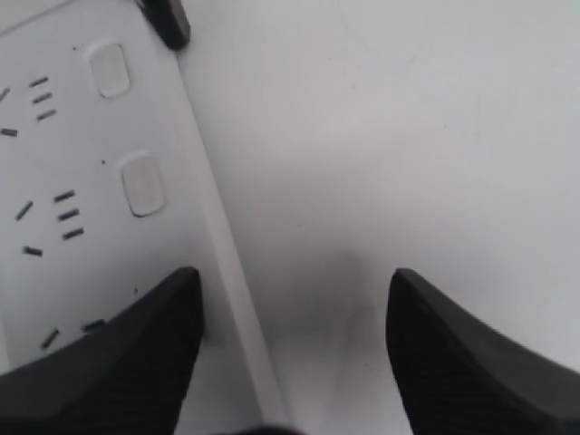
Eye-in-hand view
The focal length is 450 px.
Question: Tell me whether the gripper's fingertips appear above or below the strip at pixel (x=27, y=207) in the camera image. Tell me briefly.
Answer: The gripper's fingertips appear below the strip at pixel (x=27, y=207) in the camera image.

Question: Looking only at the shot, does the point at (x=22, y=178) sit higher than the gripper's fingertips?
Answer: Yes.

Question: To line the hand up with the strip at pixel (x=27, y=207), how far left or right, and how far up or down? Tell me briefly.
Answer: Correction is 8.4 cm left and 2.1 cm up.

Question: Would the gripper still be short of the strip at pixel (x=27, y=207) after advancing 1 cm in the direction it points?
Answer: Yes.

